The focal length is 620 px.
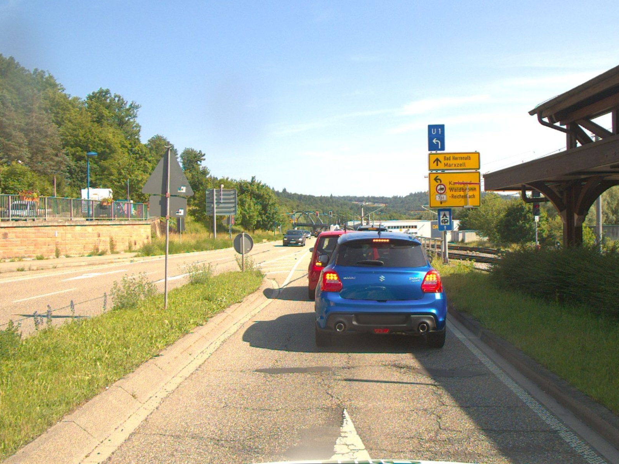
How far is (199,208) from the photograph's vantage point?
6840cm

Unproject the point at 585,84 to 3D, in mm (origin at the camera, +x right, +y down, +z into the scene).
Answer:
(5749, -2926, 12741)

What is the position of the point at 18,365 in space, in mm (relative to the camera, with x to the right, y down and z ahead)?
(-2791, 1226, 6135)

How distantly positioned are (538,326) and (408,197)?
1352 cm

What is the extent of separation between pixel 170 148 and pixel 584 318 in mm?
7058

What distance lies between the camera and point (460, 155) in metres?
21.6

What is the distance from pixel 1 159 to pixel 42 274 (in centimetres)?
6238

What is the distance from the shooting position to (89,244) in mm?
31089

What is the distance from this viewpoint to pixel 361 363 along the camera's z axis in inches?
296

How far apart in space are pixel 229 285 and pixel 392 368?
7.59 m

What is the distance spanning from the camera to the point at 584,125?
1457cm

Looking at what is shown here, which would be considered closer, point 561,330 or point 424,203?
point 561,330

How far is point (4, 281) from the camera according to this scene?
60.6ft

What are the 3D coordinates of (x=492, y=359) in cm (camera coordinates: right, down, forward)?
(220, 146, 744)

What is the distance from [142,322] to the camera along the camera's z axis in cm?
878

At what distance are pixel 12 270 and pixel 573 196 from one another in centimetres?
1735

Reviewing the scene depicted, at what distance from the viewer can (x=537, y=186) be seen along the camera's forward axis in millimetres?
15274

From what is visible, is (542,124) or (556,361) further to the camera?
(542,124)

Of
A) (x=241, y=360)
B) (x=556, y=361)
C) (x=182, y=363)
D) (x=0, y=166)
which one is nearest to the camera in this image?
(x=556, y=361)

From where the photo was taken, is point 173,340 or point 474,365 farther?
point 173,340

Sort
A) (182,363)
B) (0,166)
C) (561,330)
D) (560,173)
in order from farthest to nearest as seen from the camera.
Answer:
(0,166) > (560,173) > (561,330) > (182,363)

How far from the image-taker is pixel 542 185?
15254 mm

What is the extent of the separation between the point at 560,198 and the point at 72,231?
73.1 feet
